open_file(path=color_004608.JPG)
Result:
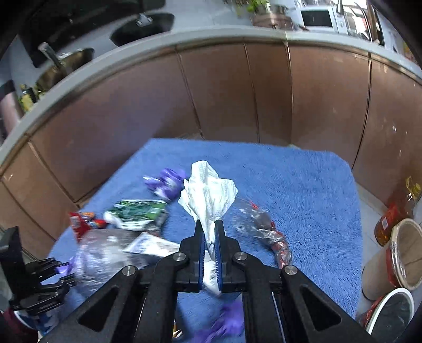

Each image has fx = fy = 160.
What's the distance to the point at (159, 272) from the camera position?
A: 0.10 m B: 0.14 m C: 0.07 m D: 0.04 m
C
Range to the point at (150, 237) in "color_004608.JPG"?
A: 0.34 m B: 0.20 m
B
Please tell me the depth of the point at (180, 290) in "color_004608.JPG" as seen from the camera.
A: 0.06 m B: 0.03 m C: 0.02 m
A
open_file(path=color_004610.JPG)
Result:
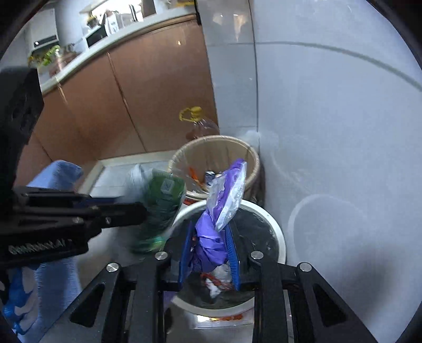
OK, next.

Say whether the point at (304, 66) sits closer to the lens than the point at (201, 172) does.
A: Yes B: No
A
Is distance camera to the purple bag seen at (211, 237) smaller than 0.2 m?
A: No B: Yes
B
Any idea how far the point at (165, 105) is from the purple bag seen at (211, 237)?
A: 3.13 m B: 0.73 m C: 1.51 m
B
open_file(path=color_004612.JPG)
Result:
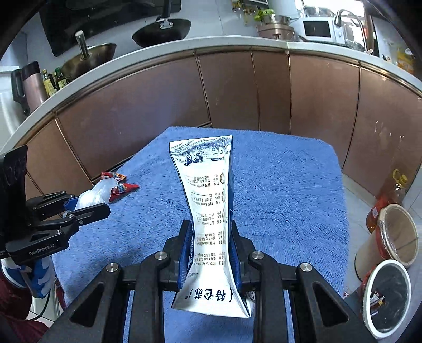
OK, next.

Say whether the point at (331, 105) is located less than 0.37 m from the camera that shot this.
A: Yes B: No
B
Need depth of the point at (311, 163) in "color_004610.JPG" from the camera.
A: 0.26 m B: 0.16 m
B
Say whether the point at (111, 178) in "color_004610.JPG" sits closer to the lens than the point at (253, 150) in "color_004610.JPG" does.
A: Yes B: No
B
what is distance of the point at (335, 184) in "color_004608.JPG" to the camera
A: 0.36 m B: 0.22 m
B
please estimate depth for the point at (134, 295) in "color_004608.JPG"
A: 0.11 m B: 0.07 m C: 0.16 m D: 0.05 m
D
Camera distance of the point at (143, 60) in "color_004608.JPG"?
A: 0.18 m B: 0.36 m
B
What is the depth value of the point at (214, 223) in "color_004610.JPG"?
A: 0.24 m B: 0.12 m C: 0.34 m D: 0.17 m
B
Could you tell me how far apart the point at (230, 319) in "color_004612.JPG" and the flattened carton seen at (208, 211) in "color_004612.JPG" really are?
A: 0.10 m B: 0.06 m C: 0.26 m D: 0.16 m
D
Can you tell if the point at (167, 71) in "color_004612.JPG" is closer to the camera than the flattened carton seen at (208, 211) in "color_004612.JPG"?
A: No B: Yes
A
